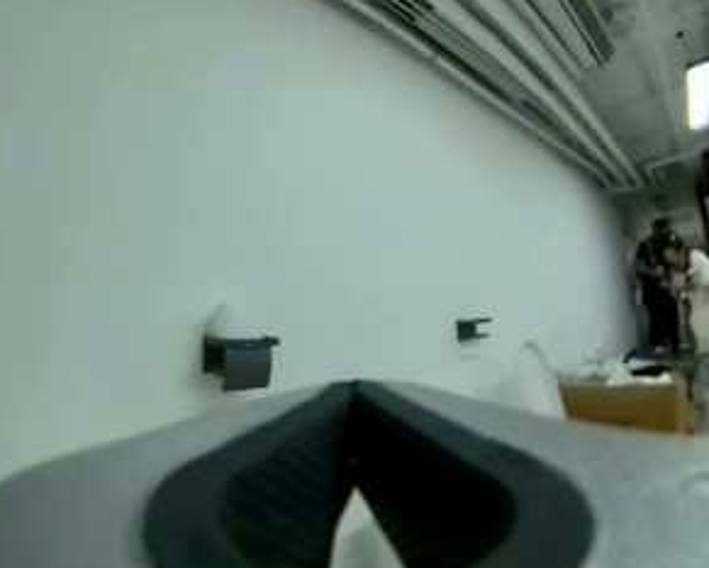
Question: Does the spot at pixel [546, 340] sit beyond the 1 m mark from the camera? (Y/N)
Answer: Y.

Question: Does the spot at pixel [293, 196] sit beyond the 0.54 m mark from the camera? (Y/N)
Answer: Y.

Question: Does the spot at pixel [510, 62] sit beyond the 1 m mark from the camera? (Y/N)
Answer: Y.

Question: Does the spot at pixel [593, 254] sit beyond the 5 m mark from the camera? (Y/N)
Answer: N.

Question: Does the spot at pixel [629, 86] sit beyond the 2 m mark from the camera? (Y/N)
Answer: Y.

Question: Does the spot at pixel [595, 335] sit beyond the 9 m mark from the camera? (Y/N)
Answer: N.

